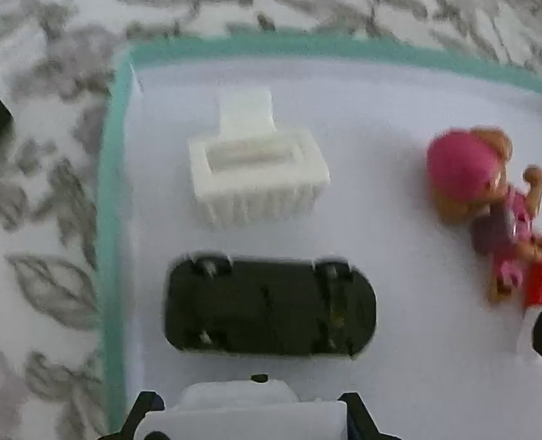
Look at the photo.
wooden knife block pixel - Not found.
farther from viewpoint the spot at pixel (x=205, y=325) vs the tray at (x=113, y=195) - The tray at (x=113, y=195).
